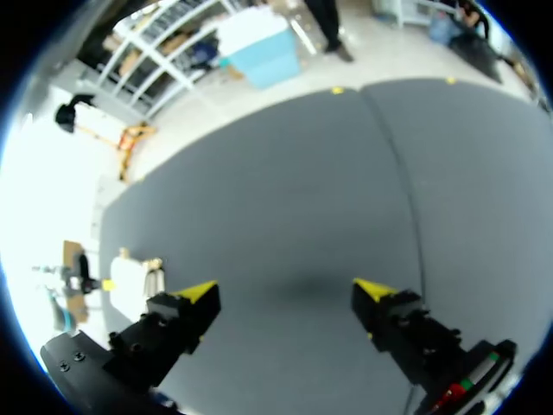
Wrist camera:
In terms of depth, which comes first from the camera: the spot at (210, 182) or the spot at (236, 94)?
A. the spot at (236, 94) B. the spot at (210, 182)
Answer: B
I want to know how far the spot at (313, 176) is from the camera.
A. 24 centimeters B. 39 centimeters
Answer: A
The spot at (289, 364) — depth?
A. 13 centimeters B. 19 centimeters
Answer: B
